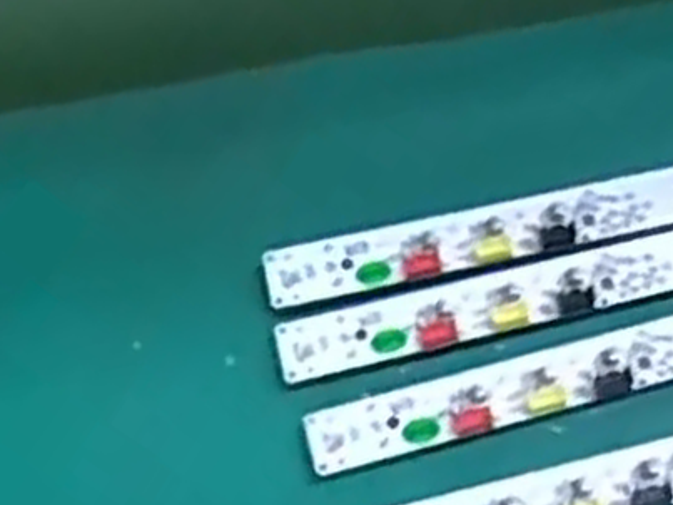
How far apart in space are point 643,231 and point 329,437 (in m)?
0.131

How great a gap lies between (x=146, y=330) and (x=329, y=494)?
9.1 centimetres

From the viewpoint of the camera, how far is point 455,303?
0.446 meters

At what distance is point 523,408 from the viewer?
0.428 meters

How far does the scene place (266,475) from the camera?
17.14 inches

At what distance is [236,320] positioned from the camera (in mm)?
463

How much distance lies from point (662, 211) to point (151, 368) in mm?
185

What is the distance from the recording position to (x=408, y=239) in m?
0.459

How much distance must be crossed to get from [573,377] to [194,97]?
0.612ft

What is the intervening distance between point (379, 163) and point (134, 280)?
11.3 cm

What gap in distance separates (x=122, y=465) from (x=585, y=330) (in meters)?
0.161

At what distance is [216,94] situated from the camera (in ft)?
1.705

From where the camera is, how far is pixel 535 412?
427 millimetres

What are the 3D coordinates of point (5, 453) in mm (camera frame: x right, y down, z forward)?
(-109, 67, 454)

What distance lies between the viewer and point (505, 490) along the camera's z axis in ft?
1.363

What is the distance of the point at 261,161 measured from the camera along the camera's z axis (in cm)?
52.2

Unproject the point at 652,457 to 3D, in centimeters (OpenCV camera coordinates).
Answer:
(10.1, 6.5, 41.3)

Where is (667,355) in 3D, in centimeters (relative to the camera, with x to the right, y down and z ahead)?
(11.0, 3.4, 43.3)
